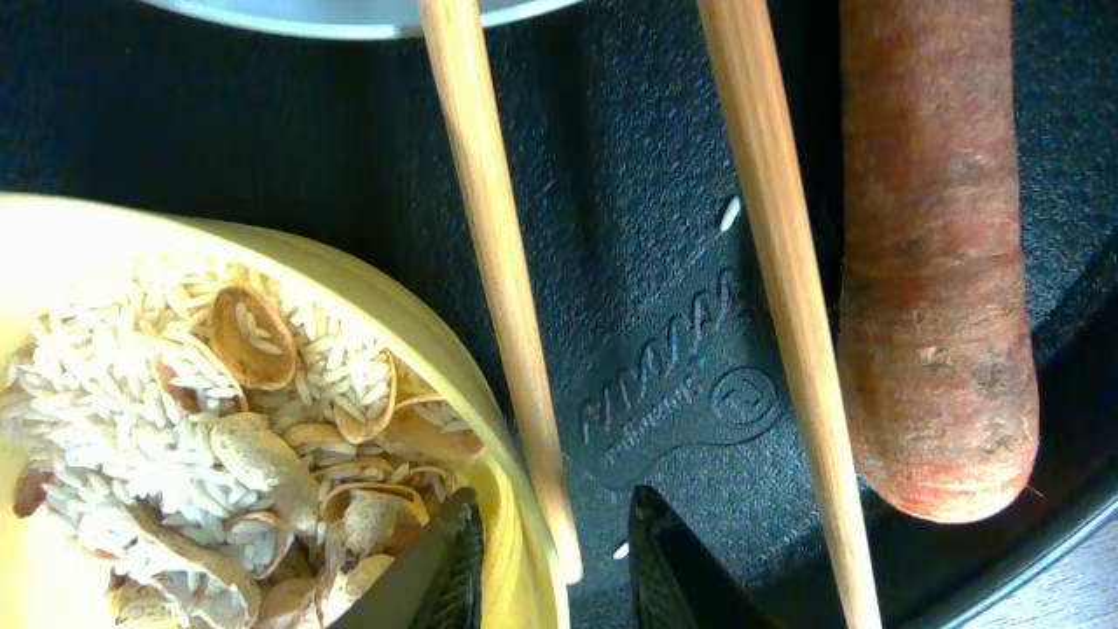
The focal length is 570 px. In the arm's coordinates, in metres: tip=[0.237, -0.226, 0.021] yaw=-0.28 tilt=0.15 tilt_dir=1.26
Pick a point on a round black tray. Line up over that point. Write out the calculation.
Round black tray: at (180, 116)
Spot straight below the gripper: (554, 516)
Gap right in the image ~ -0.067 m
Gap up in the image ~ 0.064 m
Image right, in the arm's axes = (cos(yaw), sin(yaw)) = (cos(-0.28), sin(-0.28)) = (0.961, -0.276)
Image up, in the arm's axes = (-sin(yaw), cos(yaw)) = (0.276, 0.961)
Move = gap right * image right + gap up * image up = -0.067 * (0.961, -0.276) + 0.064 * (0.276, 0.961) = (-0.047, 0.080) m
Target = tip + move = (0.237, -0.226) + (-0.047, 0.080) = (0.190, -0.146) m
Length of the move = sqrt((-0.047)**2 + 0.080**2) = 0.093 m
Lined up before moving (within 0.02 m)? 0.093 >= 0.02, so no
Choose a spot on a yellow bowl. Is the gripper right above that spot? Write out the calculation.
Yellow bowl: at (67, 236)
Spot straight below the gripper: (554, 516)
Gap right in the image ~ -0.079 m
Gap up in the image ~ 0.045 m
Image right, in the arm's axes = (cos(yaw), sin(yaw)) = (cos(-0.28), sin(-0.28)) = (0.961, -0.276)
Image up, in the arm's axes = (-sin(yaw), cos(yaw)) = (0.276, 0.961)
Move = gap right * image right + gap up * image up = -0.079 * (0.961, -0.276) + 0.045 * (0.276, 0.961) = (-0.063, 0.065) m
Target = tip + move = (0.237, -0.226) + (-0.063, 0.065) = (0.174, -0.161) m
Length of the move = sqrt((-0.063)**2 + 0.065**2) = 0.091 m
Lined up (within 0.02 m)? 0.091 >= 0.02, so no
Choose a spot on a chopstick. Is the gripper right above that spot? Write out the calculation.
Chopstick: at (809, 383)
Spot straight below the gripper: (554, 516)
Gap right in the image ~ 0.037 m
Gap up in the image ~ 0.028 m
Image right, in the arm's axes = (cos(yaw), sin(yaw)) = (cos(-0.28), sin(-0.28)) = (0.961, -0.276)
Image up, in the arm's axes = (-sin(yaw), cos(yaw)) = (0.276, 0.961)
Move = gap right * image right + gap up * image up = 0.037 * (0.961, -0.276) + 0.028 * (0.276, 0.961) = (0.043, 0.017) m
Target = tip + move = (0.237, -0.226) + (0.043, 0.017) = (0.280, -0.209) m
Length of the move = sqrt(0.043**2 + 0.017**2) = 0.046 m
Lined up (within 0.02 m)? 0.046 >= 0.02, so no
